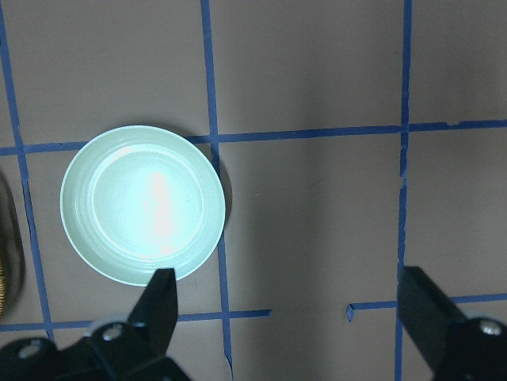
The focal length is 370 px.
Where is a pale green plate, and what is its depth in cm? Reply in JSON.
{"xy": [143, 204], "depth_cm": 46.4}
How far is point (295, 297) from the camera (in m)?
0.502
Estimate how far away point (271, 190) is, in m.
0.472
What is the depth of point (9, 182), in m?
0.458
